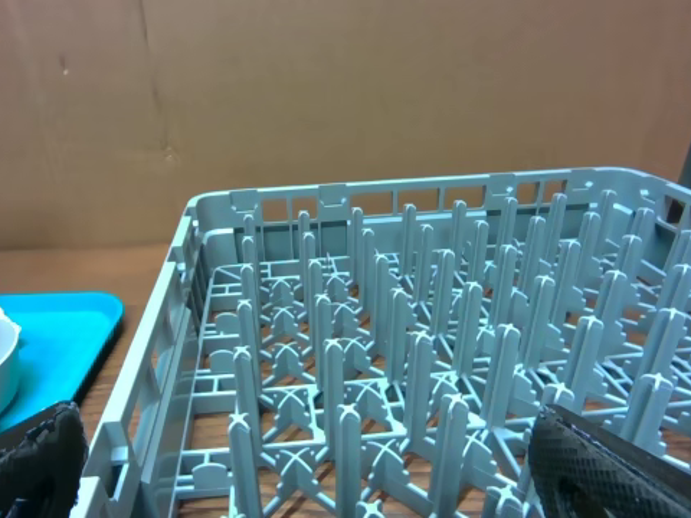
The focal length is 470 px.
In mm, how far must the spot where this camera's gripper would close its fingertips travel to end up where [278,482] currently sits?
211

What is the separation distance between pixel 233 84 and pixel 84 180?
232 mm

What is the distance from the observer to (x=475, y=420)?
0.321 metres

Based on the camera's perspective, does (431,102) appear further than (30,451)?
Yes

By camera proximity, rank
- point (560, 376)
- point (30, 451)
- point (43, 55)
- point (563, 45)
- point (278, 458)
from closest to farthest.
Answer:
1. point (30, 451)
2. point (278, 458)
3. point (560, 376)
4. point (43, 55)
5. point (563, 45)

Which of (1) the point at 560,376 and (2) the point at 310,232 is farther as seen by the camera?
(2) the point at 310,232

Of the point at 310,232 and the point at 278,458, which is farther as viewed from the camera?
the point at 310,232

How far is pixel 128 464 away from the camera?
7.51 inches

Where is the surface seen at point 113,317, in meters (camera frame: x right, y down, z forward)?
(-0.227, 0.057, 0.436)

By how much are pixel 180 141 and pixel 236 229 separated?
6.29 inches

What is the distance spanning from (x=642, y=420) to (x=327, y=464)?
172 millimetres

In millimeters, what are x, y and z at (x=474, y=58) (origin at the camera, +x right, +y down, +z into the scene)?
(150, -237, 562)

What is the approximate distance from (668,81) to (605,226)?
227 millimetres

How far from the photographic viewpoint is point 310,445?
0.922ft

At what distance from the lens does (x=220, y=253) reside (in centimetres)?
49.6

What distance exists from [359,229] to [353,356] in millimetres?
145

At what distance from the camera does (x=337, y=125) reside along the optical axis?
579mm

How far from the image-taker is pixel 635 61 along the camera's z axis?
0.584 metres

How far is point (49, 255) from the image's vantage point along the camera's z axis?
58.6cm

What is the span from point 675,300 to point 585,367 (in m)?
0.142

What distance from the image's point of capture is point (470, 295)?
340 mm

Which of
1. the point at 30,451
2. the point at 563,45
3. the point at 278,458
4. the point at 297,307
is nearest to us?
the point at 30,451

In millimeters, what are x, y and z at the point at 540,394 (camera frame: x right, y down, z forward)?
(139, 98, 348)

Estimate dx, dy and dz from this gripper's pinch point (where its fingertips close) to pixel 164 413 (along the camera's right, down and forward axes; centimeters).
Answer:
(-9.2, 5.1, 15.6)

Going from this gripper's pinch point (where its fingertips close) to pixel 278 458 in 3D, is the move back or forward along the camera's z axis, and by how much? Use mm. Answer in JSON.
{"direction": "forward", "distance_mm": 180}

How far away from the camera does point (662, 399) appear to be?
240mm

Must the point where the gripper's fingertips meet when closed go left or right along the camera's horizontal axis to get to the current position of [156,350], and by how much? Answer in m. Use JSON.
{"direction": "left", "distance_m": 0.104}
